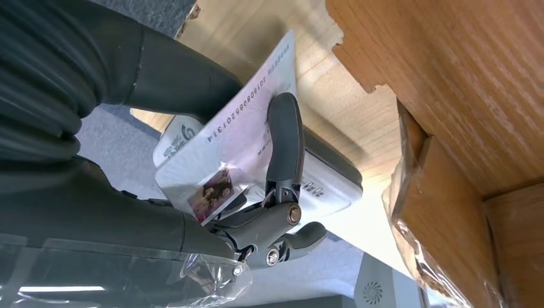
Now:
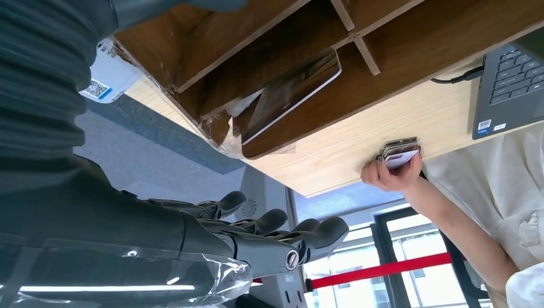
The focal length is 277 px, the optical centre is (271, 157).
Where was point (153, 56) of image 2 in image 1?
[472, 266]
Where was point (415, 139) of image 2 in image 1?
out of view
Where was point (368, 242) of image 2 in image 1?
out of view
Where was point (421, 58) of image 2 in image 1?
out of view
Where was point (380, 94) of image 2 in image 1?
out of view
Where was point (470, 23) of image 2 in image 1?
out of view
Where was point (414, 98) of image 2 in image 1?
out of view
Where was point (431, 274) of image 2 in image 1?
out of view
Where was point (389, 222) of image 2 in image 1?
out of view
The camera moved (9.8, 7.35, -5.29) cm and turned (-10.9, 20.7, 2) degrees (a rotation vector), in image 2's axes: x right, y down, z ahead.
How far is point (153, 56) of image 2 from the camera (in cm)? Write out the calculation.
In image 1: (472, 266)
Lens distortion: small
Corrected for the turn = (472, 266) rotated by (10.9, -20.7, -2) degrees = (343, 192)
Shift in x = 343 - 153 = 190 px
Pixels from centre = 343 - 271 = 72 px
Depth = (focal length · move right - pixels from centre · move ahead) / shift = (277 · 9.8 - 72 · (-5.29)) / 190 = (2714.6 - (-380.88)) / 190 = 3095.48 / 190 = 16.3 cm
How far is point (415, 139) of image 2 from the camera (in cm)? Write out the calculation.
In image 1: out of view, so can't triangulate
Depth by eye ≈ 46.2 cm
